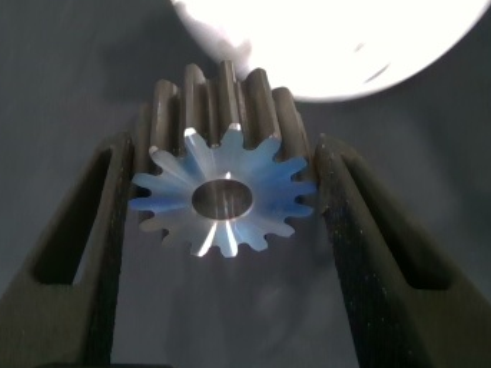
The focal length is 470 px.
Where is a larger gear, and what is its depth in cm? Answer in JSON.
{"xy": [225, 196], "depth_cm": 11.5}
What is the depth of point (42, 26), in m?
0.188
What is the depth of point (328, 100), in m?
0.201
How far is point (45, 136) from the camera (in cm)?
19.9
